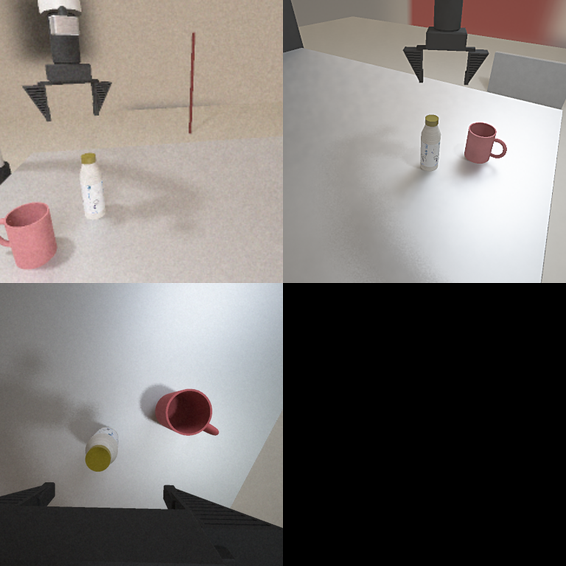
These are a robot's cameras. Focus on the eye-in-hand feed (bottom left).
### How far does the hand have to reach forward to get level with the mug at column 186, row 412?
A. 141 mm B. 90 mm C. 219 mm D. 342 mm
C

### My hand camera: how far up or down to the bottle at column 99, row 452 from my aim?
up: 10 mm

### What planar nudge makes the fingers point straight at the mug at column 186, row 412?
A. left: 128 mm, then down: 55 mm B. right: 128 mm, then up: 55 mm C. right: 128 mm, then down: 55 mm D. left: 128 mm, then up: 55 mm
B

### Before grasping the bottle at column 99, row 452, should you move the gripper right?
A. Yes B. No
B

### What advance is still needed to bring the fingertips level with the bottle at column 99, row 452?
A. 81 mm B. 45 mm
A

